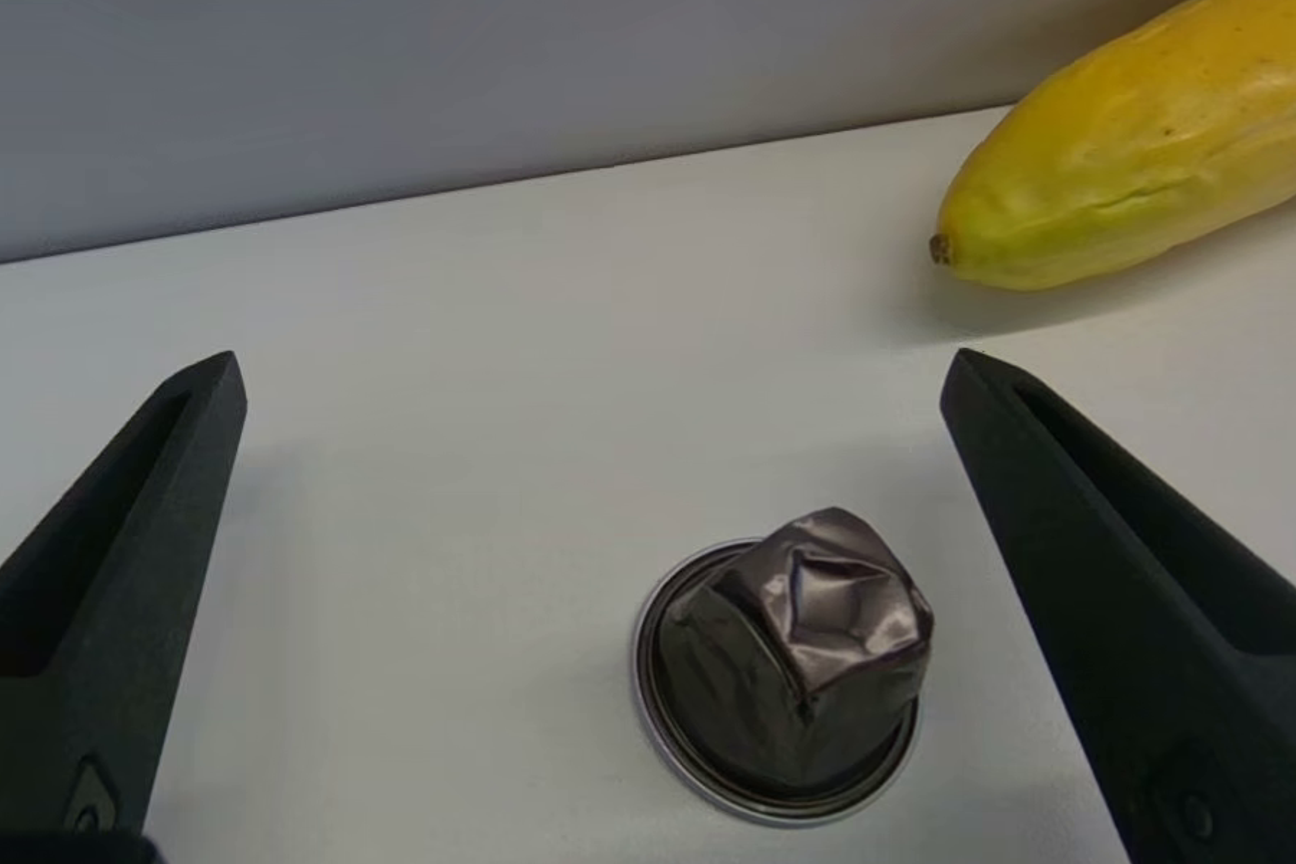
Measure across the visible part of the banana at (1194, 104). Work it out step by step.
True size ≈ 3.4 cm
Opposite edges: (1160, 15), (1240, 220)
Size in pixels = sqrt((1240 - 1160)^2 + (220 - 15)^2) = 220 px
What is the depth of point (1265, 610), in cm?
7.7
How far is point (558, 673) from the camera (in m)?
0.129
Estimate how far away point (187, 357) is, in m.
0.161
